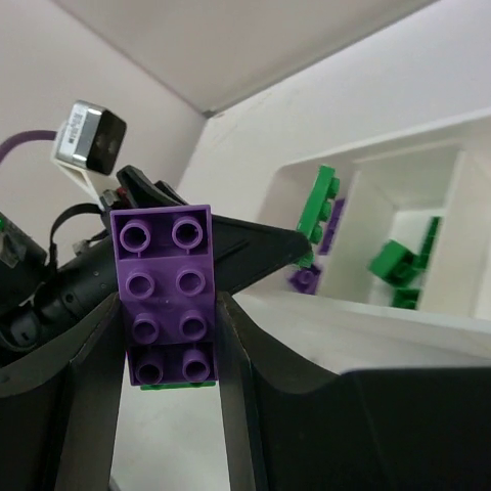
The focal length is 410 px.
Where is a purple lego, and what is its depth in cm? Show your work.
Position in the image: (162, 244)
Endpoints: (160, 208), (169, 382)
Apparent size = sqrt((169 - 160)^2 + (382 - 208)^2) = 174 px
Real size: about 5.8 cm
Depth = focal length * real size / apparent size = 410 * 5.8 / 174 = 13.7 cm
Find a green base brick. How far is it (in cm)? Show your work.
Position in the image: (392, 266)
Endpoints: (379, 252), (413, 278)
Apparent size = sqrt((413 - 379)^2 + (278 - 252)^2) = 43 px
Real size: about 3.3 cm
Depth = focal length * real size / apparent size = 410 * 3.3 / 43 = 31.5 cm
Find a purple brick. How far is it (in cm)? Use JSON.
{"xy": [305, 278], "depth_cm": 38.6}
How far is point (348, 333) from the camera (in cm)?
36.7
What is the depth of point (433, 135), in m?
0.28
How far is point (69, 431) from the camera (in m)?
0.07
